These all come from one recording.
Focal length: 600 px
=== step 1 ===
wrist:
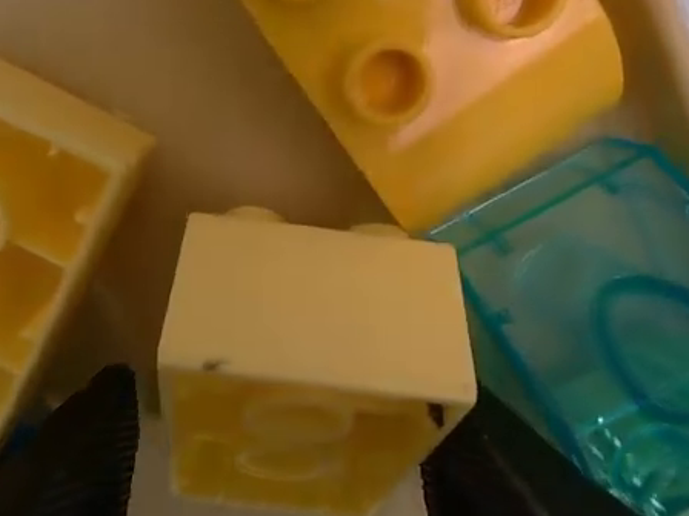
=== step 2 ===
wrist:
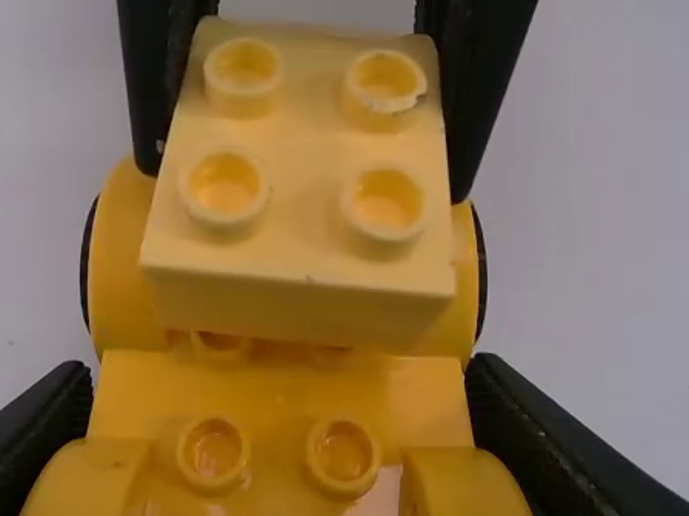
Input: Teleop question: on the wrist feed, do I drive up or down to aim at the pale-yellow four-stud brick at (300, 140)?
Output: Up.
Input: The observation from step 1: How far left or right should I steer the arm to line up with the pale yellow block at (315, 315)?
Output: 0.4 centimetres right.
